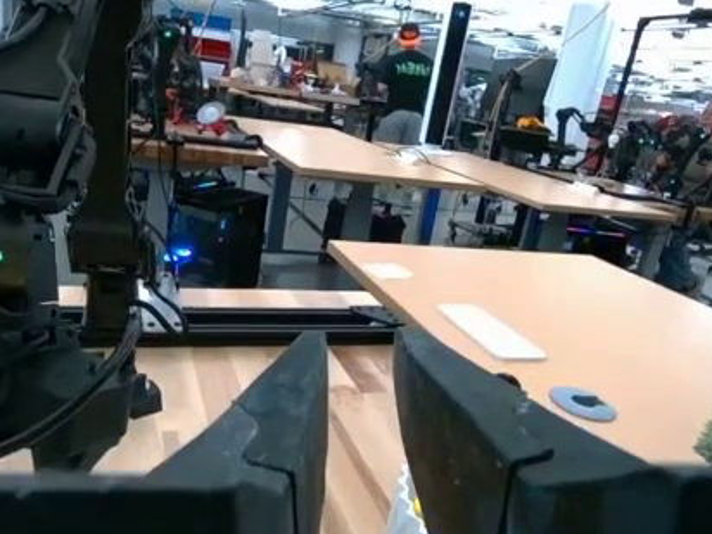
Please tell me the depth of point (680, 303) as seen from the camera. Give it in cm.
I'd estimate 117.6 cm.
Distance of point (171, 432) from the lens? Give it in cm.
It's roughly 49.4 cm from the lens.
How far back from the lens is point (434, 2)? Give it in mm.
Around 5194 mm.
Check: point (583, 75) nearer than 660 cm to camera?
yes
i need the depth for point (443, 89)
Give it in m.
I'd estimate 3.383 m.
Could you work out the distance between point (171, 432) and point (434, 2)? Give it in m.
Estimated: 5.427 m.
